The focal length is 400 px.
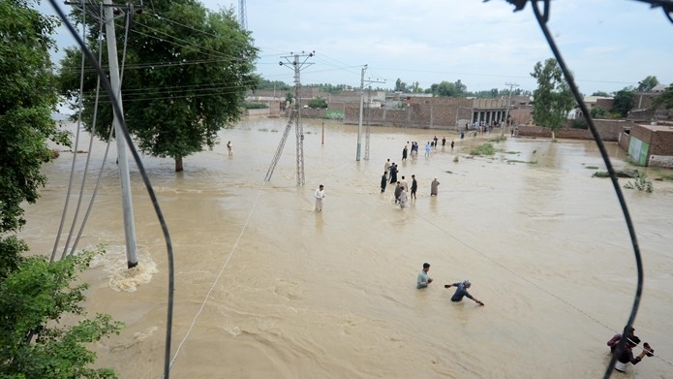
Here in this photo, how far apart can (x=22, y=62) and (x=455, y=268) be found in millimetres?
9940

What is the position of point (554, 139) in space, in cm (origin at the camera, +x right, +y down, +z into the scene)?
(2509, -582, 4621)

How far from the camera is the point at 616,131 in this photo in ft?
149

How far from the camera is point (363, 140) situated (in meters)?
42.5

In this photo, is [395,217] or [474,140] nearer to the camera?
[395,217]

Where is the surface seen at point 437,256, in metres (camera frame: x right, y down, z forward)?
(2.89, 1.91, 11.60)

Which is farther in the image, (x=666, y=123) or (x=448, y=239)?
(x=666, y=123)

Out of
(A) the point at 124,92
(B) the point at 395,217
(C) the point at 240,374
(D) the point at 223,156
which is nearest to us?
(C) the point at 240,374

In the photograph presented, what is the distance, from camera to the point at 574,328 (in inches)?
318

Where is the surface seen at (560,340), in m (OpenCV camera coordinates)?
(4.23, 2.86, 7.65)

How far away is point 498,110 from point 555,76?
24.3m

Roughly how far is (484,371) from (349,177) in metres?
16.4

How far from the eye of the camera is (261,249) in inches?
468

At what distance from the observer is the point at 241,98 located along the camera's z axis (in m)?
21.3

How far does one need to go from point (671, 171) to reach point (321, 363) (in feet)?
100

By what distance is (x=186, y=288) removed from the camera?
30.9 ft

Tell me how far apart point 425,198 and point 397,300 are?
10076 millimetres

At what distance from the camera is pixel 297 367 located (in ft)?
22.2

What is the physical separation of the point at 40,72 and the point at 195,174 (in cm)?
1624

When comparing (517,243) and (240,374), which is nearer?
(240,374)

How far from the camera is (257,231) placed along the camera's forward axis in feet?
44.2

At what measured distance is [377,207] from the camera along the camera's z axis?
16595mm

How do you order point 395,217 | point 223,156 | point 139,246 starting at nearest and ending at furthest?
point 139,246 < point 395,217 < point 223,156
